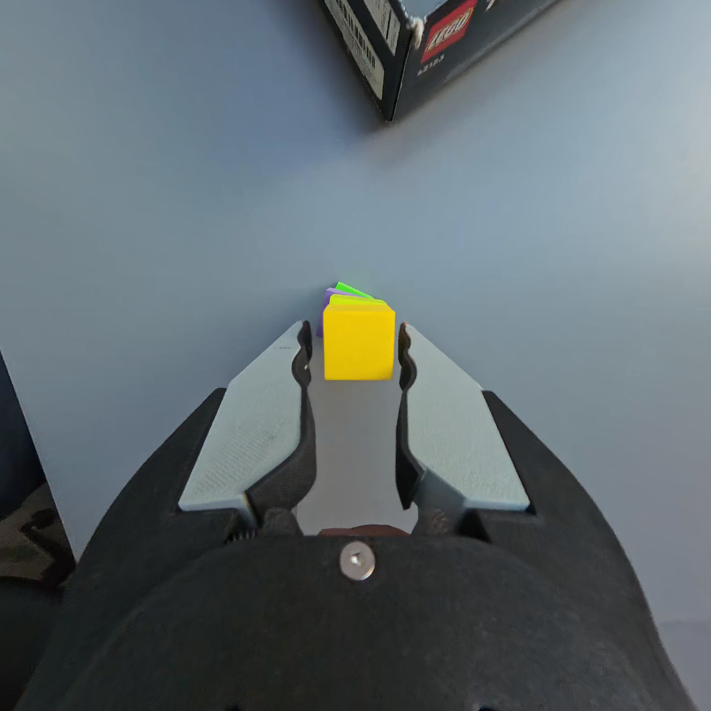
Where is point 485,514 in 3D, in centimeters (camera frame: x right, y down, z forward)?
(2.7, 3.3, 6.1)

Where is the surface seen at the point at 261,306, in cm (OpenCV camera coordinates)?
(-6.4, -3.3, 20.2)

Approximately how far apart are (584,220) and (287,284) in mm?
193

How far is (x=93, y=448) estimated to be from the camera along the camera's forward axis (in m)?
0.23

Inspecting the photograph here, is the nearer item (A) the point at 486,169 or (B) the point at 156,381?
(A) the point at 486,169

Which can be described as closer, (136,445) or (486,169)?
(486,169)

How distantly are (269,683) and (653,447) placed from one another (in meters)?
0.31

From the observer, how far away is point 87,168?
0.18 metres

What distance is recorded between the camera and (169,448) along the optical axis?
73mm

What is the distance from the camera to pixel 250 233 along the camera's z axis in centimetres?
19.0

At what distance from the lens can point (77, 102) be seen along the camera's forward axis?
0.17m

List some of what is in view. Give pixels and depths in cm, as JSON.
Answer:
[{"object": "yellow cube", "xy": [358, 346], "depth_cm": 11.9}, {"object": "grey bench", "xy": [154, 230], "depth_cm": 18.9}]

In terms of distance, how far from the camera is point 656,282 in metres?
0.20

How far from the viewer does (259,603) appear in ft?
0.15

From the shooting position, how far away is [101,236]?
0.19 meters

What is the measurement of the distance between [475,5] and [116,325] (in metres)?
0.25

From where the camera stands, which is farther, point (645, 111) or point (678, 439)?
point (678, 439)

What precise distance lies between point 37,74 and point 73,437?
23.0 cm
